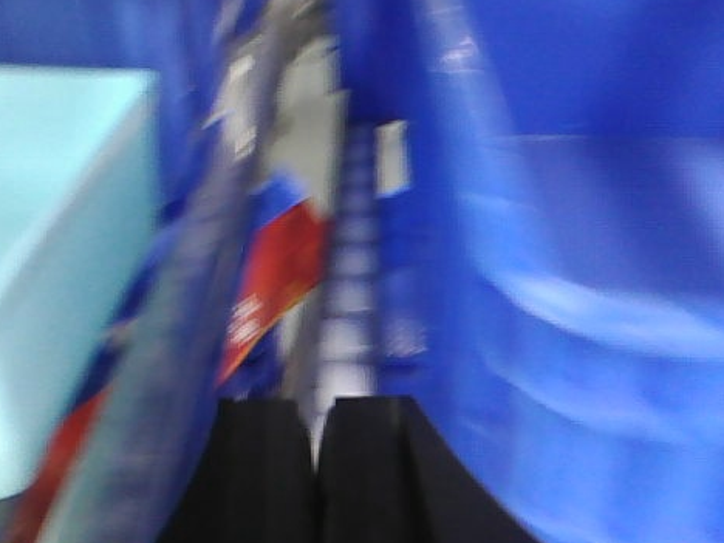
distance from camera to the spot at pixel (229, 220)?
0.469 m
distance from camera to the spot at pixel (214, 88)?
0.530 m
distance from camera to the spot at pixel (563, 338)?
0.200 m
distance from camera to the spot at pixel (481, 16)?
0.539 m
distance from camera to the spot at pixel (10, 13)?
0.423 m
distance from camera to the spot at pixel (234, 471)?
0.095 m
